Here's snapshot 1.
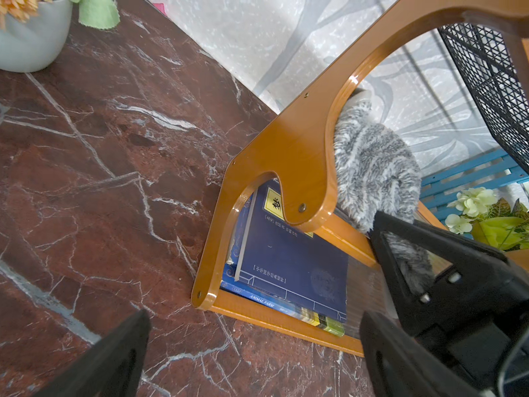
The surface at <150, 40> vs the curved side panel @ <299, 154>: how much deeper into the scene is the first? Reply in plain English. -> Behind the curved side panel @ <299, 154>, at a greater camera distance, sits the surface at <150, 40>, by 14.2 centimetres.
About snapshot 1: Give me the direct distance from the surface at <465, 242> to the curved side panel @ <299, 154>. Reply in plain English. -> The vector from the surface at <465, 242> to the curved side panel @ <299, 154> has a length of 13.5 centimetres.
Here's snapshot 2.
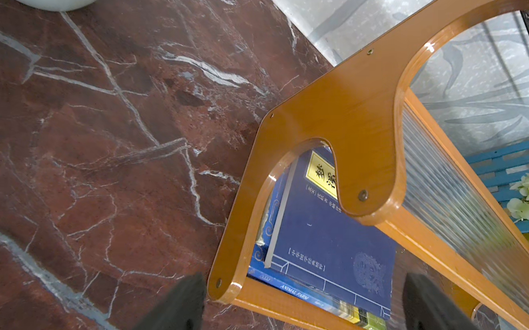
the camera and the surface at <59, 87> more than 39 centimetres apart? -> No.
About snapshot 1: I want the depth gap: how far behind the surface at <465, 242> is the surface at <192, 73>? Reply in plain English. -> The extra depth of the surface at <192, 73> over the surface at <465, 242> is 18.5 centimetres.
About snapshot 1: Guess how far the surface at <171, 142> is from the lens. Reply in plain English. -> The range from the camera to the surface at <171, 142> is 28.2 centimetres.
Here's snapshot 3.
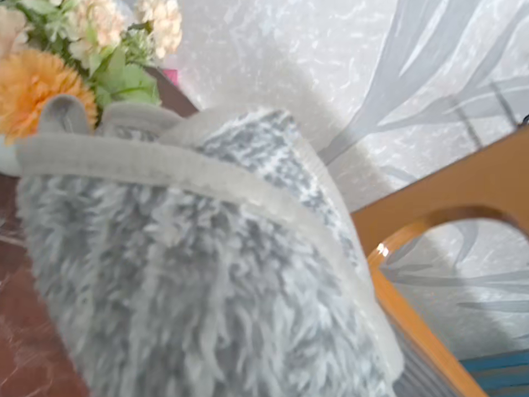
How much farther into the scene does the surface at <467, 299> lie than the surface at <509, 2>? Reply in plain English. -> In this image, the surface at <467, 299> is behind the surface at <509, 2> by roughly 23.1 centimetres.
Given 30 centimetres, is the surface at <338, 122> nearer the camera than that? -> No.
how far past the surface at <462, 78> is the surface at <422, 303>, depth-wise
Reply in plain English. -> Behind the surface at <462, 78>, at a greater camera distance, sits the surface at <422, 303>, by 21.0 centimetres.
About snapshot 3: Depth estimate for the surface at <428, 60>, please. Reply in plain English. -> From where the picture was taken, the surface at <428, 60> is about 44.9 centimetres away.
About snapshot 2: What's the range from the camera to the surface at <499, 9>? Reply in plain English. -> The surface at <499, 9> has a depth from the camera of 13.2 centimetres.
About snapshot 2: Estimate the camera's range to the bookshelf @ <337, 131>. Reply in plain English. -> Along the camera's viewing axis, the bookshelf @ <337, 131> is 19.3 centimetres out.
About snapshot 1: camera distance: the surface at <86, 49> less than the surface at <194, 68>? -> Yes.
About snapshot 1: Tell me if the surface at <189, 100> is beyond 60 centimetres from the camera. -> No.
